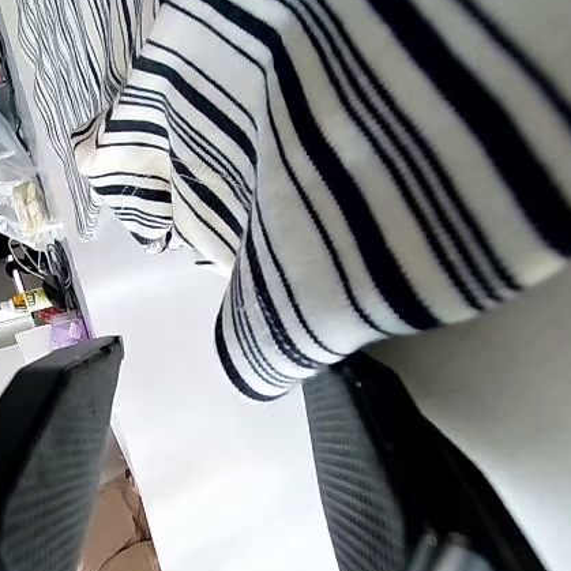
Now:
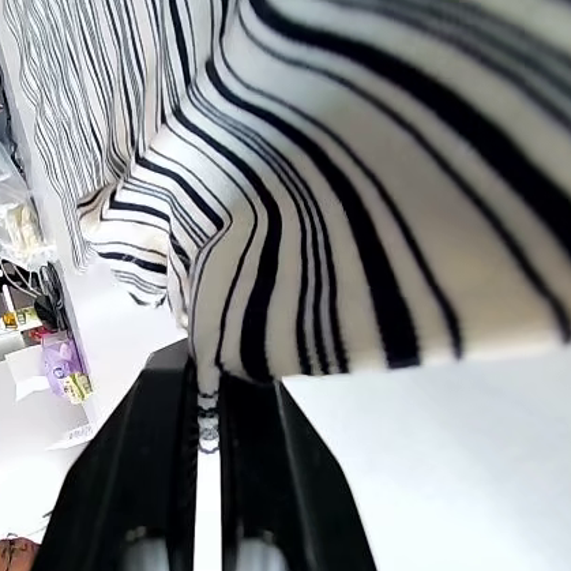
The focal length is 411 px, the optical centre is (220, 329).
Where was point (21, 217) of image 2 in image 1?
[26, 194]
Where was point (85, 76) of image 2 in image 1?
[81, 4]
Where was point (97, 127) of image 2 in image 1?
[95, 58]
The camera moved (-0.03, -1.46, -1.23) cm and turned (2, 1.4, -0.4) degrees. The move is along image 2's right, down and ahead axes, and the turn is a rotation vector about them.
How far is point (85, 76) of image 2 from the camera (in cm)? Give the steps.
Match in image 1: (81, 4)
Lens distortion: small
Without the rotation = (81, 4) rotated by (-2, -1.4, 0.4) degrees = (76, 23)
Disparity in y = 23 - 76 = -53 px
Pixels from centre = 23 - 329 = -306 px
Depth = (focal length × move down - pixels from centre × move ahead) / disparity = (411 × (-1.46) - (-306) × (-1.23)) / (-53) = (-600.06 - 376.38) / (-53) = -976.44 / (-53) = 18.4 cm
